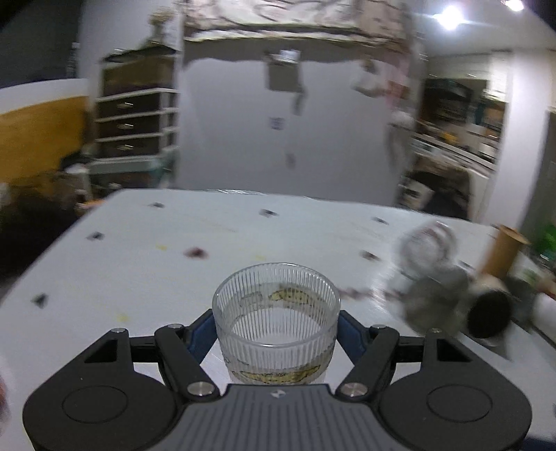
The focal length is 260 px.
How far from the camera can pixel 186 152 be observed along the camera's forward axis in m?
1.11

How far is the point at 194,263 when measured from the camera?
36.7cm

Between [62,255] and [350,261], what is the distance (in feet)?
1.66

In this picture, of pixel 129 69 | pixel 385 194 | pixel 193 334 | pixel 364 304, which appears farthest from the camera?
pixel 385 194

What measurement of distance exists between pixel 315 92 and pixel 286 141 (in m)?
0.27

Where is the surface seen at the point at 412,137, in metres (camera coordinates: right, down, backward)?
(0.664, -0.571, -1.057)

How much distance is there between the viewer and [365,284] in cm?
36.1

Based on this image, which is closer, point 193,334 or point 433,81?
point 193,334

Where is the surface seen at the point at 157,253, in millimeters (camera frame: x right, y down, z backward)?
(-189, -1, -379)

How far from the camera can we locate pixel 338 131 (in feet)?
3.52

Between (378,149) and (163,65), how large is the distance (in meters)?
1.03

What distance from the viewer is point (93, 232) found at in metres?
0.41

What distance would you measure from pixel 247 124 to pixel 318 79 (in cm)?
38.1

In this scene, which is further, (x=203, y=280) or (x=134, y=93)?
(x=134, y=93)

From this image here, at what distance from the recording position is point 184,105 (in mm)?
991

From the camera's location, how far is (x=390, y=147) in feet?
3.60

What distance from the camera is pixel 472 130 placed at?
2.06m

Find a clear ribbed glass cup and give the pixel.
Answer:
[276,312]
